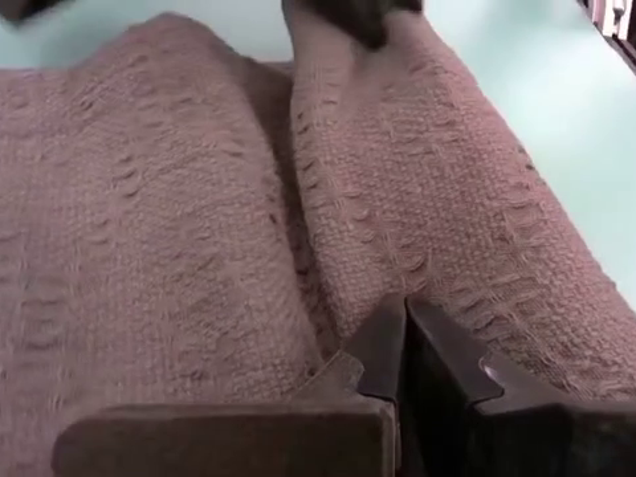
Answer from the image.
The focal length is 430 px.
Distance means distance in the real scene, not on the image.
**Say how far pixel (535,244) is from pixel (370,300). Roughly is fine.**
4 centimetres.

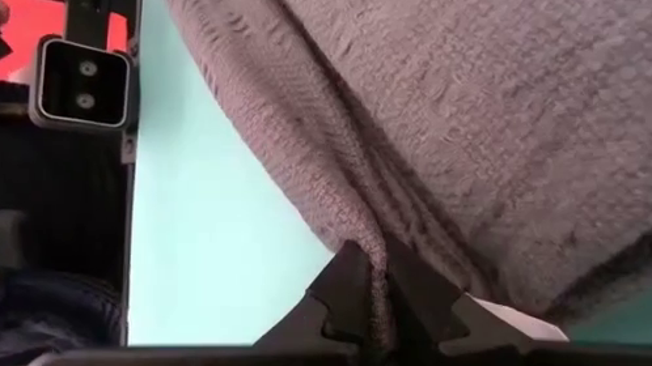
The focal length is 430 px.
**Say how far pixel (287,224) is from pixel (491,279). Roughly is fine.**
8 centimetres.

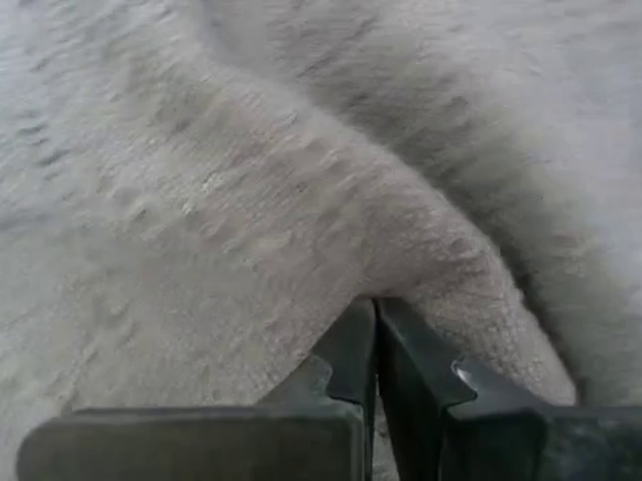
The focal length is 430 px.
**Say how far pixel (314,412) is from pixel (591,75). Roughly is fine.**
12 centimetres.

